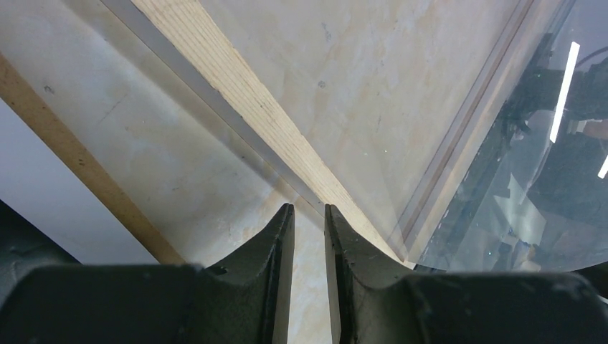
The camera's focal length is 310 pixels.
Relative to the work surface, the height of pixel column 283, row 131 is 0.7 inches.
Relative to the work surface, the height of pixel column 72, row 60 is 0.0 inches.
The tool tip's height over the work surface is 1.0 inches.
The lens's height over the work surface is 4.6 inches.
